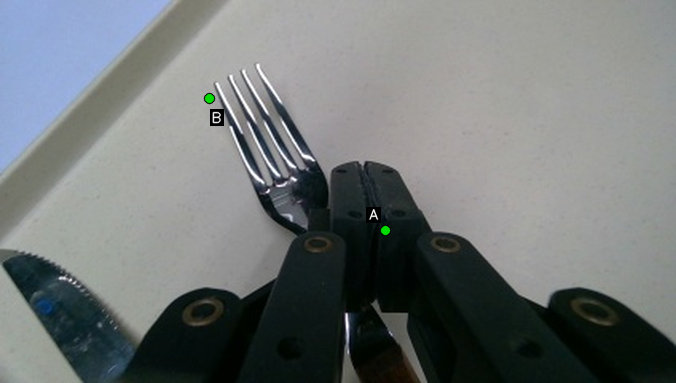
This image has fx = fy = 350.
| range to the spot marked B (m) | 0.14 |
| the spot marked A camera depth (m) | 0.08 |
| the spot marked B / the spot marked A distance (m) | 0.10 |
